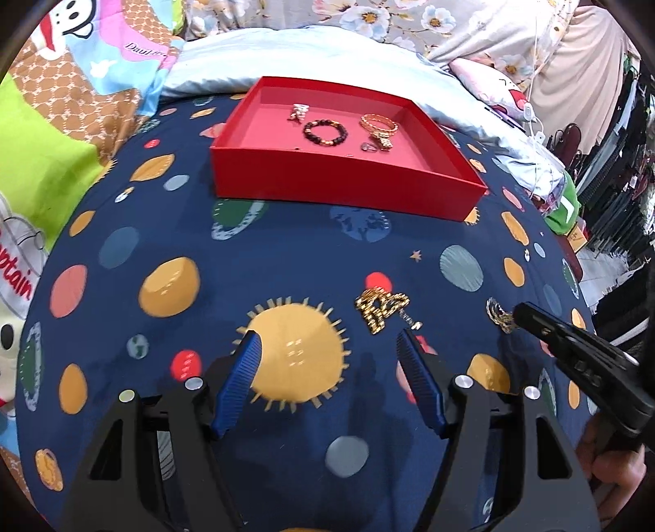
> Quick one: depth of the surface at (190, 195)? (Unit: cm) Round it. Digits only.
19
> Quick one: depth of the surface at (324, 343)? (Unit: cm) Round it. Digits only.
15
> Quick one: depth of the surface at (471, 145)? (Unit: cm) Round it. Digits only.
41
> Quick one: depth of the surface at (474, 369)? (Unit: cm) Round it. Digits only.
15
